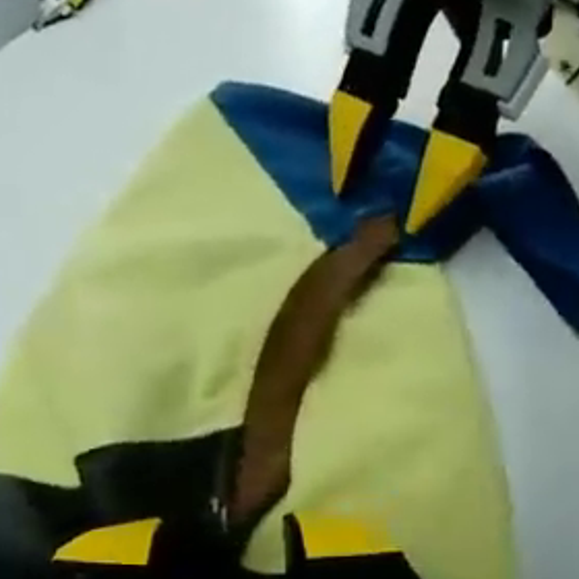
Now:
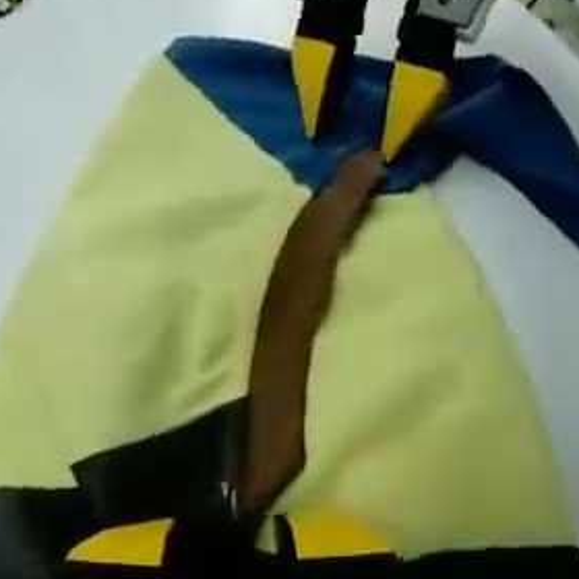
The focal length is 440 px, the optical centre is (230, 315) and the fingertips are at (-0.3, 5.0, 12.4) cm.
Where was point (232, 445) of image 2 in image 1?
[225, 467]
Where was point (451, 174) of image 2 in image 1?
[466, 250]
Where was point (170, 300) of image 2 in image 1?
[182, 329]
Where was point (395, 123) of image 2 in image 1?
[424, 193]
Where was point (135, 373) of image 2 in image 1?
[140, 392]
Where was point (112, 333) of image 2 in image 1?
[125, 351]
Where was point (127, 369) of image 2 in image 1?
[133, 387]
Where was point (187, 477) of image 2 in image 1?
[183, 491]
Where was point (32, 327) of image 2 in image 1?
[52, 336]
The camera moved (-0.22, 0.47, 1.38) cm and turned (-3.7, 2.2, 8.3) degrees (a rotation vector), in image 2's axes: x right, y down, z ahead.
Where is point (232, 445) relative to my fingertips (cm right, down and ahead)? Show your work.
Same point in image 1: (225, 467)
Lens distortion: small
Corrected for the turn = (225, 467) rotated by (3.7, -2.2, -8.3) degrees = (228, 436)
Parallax in y = 436 - 445 = -9 px, too small to triangulate
Depth by eye ~ 13.2 cm
Right of the camera = (x - centre x) * depth / focal length = (232 - 230) * 13.2 / 440 = 0.1 cm
Down from the camera = (y - centre y) * depth / focal length = (445 - 315) * 13.2 / 440 = 3.9 cm
From the fingertips = (right, down, depth) - fingertips = (0.1, 3.9, 13.2) - (-0.3, 5.0, 12.4) = (0.4, -1.1, 0.8) cm
Between the fingers? maybe
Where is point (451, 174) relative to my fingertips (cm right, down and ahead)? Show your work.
Same point in image 1: (466, 250)
Lens distortion: too large to triangulate
Depth by eye ~ 16.7 cm
Right of the camera ~ 9.6 cm
Down from the camera ~ -6.1 cm
From the fingertips = (right, down, depth) - fingertips = (9.6, -6.1, 16.7) - (-0.3, 5.0, 12.4) = (9.9, -11.1, 4.3) cm
Between the fingers? no
